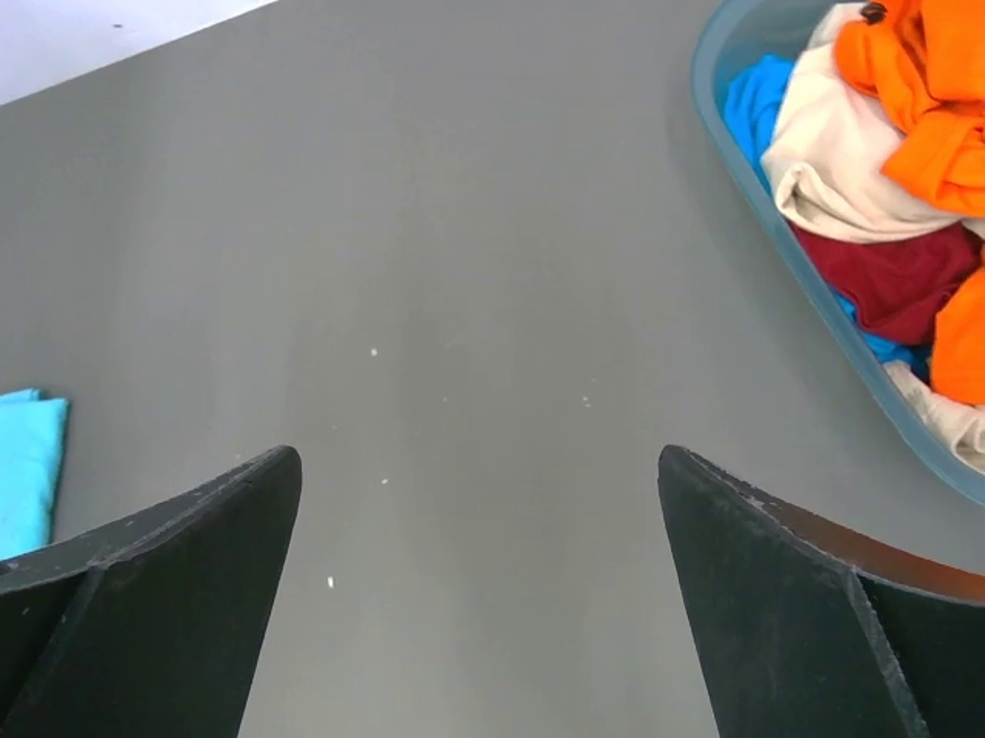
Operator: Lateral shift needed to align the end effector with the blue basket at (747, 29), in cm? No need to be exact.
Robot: 17 right
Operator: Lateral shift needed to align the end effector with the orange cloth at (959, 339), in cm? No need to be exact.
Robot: 24 right
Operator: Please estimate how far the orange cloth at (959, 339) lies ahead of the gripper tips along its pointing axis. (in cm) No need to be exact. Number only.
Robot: 13
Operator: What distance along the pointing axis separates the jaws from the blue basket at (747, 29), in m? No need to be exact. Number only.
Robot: 0.33
